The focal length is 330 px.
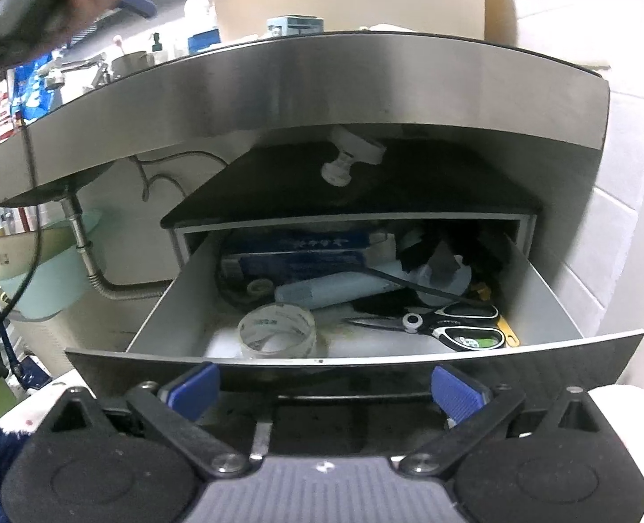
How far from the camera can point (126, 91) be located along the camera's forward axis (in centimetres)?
21.1

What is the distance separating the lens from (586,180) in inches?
9.80

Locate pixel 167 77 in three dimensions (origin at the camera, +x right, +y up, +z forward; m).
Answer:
(-0.119, 0.144, 0.208)

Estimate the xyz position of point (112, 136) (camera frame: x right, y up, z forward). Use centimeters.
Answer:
(-18.1, 11.3, 23.2)

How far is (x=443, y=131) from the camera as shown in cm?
66.5

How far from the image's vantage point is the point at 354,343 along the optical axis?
0.365 m

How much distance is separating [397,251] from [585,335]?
26.0 cm

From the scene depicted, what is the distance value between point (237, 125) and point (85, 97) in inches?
5.92

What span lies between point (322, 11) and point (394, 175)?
0.828 feet

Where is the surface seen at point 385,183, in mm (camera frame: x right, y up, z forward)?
(81, 102, 415)

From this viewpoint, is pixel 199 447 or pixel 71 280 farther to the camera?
pixel 71 280

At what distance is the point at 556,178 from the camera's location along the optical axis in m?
0.306

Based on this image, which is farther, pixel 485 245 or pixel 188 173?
pixel 188 173

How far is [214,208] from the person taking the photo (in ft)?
1.254

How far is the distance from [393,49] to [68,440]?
26.3 centimetres

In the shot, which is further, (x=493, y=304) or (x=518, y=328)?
(x=493, y=304)

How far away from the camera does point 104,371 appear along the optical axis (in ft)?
0.610

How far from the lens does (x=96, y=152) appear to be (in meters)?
0.240

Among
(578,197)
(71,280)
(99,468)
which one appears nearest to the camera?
(99,468)

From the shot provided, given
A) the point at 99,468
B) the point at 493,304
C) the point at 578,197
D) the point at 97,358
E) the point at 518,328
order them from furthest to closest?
the point at 493,304 → the point at 518,328 → the point at 578,197 → the point at 97,358 → the point at 99,468

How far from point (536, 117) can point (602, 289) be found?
17.1 centimetres

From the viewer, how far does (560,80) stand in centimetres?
18.9

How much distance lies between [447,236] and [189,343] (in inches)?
12.92
